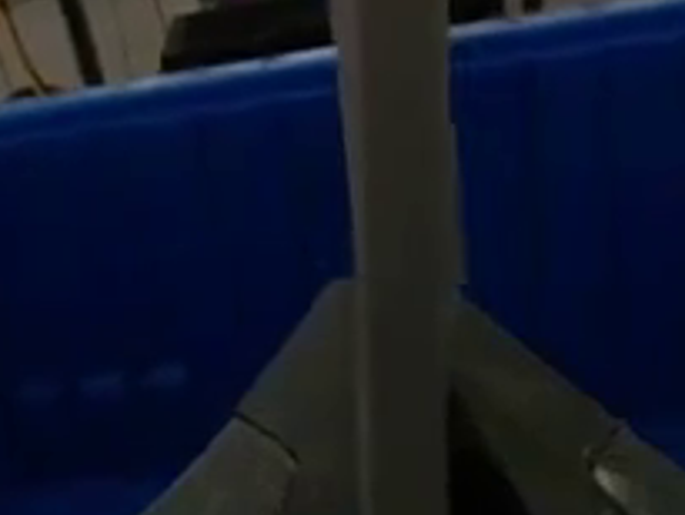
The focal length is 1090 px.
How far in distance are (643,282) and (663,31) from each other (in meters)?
0.093

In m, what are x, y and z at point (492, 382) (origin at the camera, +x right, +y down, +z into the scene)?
(0.011, 0.009, 0.081)

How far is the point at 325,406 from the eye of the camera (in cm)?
7.7

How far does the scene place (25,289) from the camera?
43.1cm

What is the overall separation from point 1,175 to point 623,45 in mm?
236

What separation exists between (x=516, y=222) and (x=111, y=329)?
172 millimetres

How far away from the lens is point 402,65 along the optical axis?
0.203 ft

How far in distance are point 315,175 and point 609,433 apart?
33.8 cm

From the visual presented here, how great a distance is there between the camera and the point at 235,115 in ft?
1.314

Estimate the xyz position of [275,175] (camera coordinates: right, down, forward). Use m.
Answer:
(-0.026, -0.032, 0.409)

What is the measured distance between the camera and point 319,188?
410 mm

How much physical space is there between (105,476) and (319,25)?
4.492 ft

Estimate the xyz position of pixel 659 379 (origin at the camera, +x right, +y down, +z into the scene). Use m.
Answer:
(0.117, 0.044, 0.410)

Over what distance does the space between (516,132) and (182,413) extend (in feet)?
0.630

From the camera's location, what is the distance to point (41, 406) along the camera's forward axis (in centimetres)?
45.9

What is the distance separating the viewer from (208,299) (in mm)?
434

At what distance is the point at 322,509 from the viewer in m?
0.064

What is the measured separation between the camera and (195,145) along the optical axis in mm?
405
